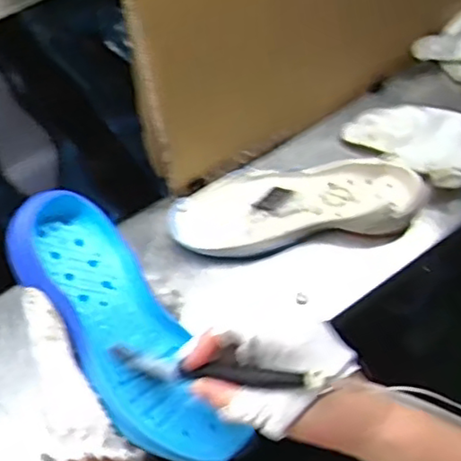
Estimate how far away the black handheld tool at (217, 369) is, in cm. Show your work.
Edge pixels: (112, 351), (325, 382)
Actual size across the line of sight ≈ 14.4 cm
Size in pixels = √((325 - 112)² + (382 - 351)²) = 215 px
Focal length ≈ 650 px
Distance from the camera = focal length × actual size / size in pixels = 650 × 14.4 / 215 = 43.5 cm
